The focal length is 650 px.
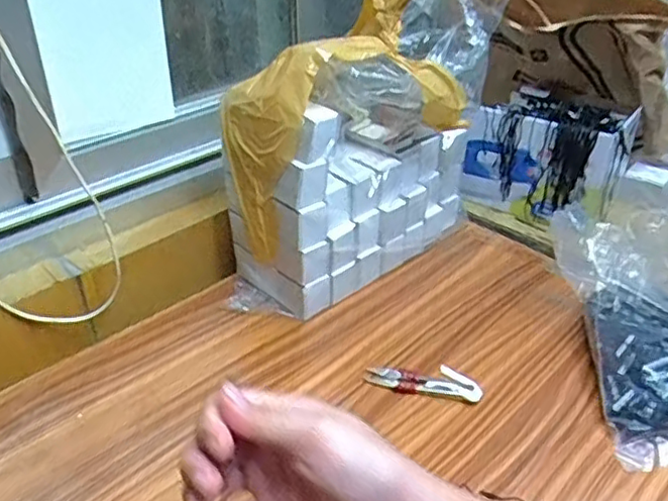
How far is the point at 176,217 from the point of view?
2.481 feet

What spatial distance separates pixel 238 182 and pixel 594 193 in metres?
0.43

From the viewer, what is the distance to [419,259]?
2.638ft

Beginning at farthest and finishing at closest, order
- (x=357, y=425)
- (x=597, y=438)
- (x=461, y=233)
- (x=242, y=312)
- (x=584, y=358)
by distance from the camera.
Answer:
1. (x=461, y=233)
2. (x=242, y=312)
3. (x=584, y=358)
4. (x=597, y=438)
5. (x=357, y=425)

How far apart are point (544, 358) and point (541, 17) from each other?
39.5cm

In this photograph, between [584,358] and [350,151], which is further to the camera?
[350,151]

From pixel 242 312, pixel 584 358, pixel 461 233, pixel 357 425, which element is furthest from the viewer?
pixel 461 233

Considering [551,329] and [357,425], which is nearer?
[357,425]

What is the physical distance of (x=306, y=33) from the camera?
0.84 meters

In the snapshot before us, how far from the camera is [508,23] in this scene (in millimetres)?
808

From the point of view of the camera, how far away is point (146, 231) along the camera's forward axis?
0.72m

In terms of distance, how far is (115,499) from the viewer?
513mm

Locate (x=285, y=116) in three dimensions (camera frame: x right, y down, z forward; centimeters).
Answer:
(-4.5, -12.2, 59.7)

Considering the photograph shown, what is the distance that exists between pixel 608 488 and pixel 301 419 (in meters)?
0.34

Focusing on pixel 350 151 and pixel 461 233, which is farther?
pixel 461 233

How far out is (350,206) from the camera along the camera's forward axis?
2.249ft

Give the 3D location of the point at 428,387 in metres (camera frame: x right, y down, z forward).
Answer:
(0.088, 0.128, 0.610)

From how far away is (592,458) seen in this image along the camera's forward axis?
545mm

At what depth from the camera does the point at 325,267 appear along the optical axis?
681mm

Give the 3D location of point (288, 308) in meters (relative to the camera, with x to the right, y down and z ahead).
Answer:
(-0.050, 0.063, 0.712)

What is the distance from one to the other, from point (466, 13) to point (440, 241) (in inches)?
10.59

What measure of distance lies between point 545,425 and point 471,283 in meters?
0.21

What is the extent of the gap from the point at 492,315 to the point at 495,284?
52mm
